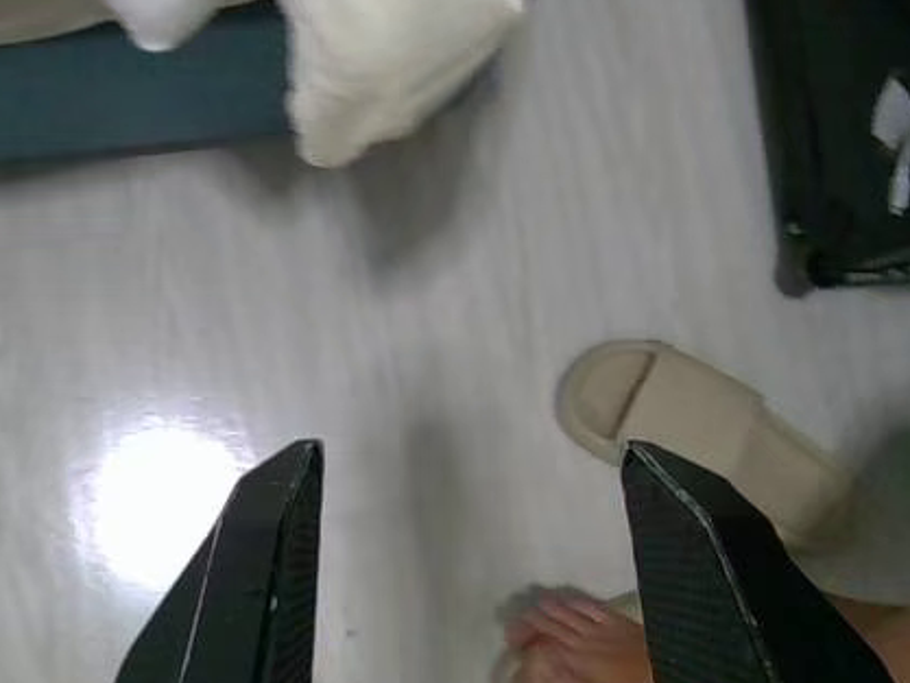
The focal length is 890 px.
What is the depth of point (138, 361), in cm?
70.4
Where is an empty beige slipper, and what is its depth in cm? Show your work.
Position in the image: (695, 430)
Opposite edges: (566, 371), (842, 496)
Size in pixels = sqrt((842 - 566)^2 + (496 - 371)^2) = 303 px
True size ≈ 26.4 cm
Distance from the camera = focal length * true size / size in pixels = 890 * 26.4 / 303 = 77.5 cm
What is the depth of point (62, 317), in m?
0.702
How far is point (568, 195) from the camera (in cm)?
78.0
